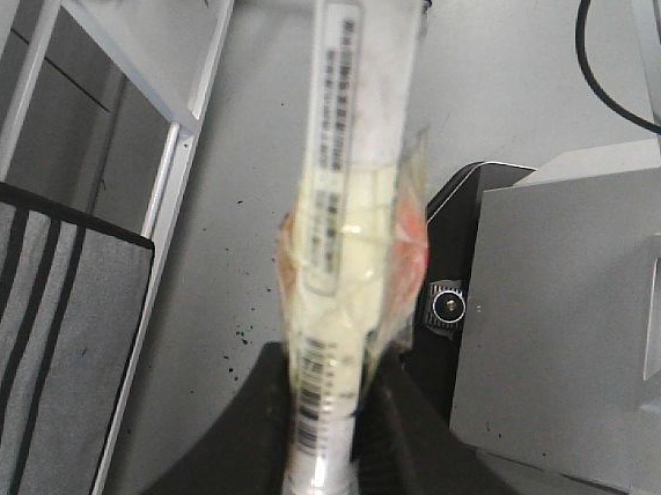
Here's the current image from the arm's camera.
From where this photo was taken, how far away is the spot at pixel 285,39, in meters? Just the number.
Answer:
1.123
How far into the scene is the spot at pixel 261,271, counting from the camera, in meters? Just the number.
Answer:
1.053
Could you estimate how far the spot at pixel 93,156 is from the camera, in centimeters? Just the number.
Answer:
99.9
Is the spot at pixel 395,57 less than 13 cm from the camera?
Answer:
Yep.
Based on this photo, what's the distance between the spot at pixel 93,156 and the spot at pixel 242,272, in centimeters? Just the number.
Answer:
33.1
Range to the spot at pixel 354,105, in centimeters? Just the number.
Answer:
7.5
